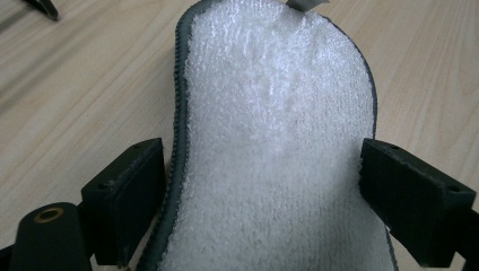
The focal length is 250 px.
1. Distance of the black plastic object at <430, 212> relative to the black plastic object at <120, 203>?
92 mm or so.
